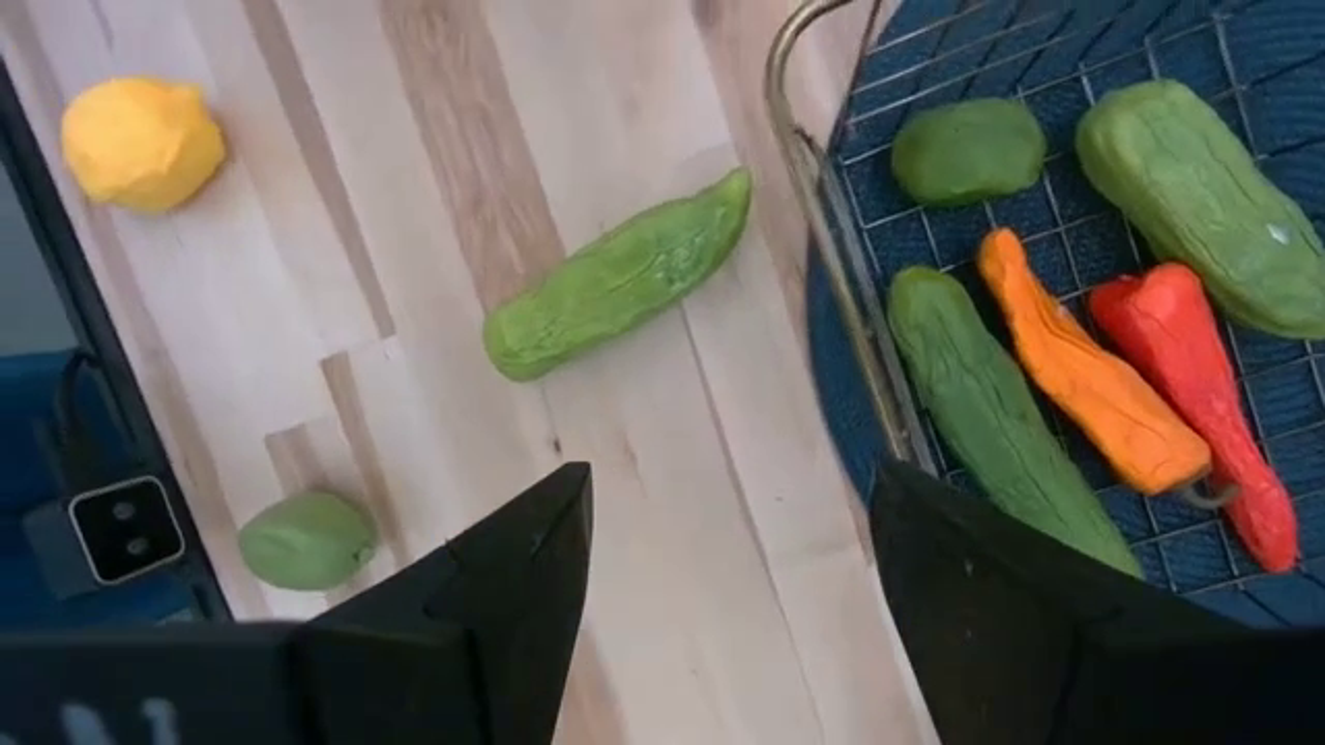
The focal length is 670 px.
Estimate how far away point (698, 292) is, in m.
0.303
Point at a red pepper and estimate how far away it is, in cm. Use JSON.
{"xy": [1201, 404], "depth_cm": 25.6}
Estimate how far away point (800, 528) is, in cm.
31.2
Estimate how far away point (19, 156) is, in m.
0.332
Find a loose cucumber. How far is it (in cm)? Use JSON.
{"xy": [617, 272], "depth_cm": 26.6}
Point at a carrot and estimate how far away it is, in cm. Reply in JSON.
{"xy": [1087, 388], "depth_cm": 26.0}
